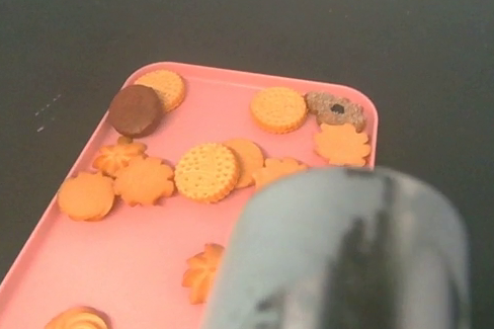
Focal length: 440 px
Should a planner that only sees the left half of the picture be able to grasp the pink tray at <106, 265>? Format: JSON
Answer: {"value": "yes"}
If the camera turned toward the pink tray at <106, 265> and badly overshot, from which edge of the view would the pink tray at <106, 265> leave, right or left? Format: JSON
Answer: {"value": "right"}
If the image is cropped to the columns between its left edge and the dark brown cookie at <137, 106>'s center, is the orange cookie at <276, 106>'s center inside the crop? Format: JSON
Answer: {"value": "no"}
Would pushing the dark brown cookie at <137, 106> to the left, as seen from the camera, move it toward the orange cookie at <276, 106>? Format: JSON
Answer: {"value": "no"}
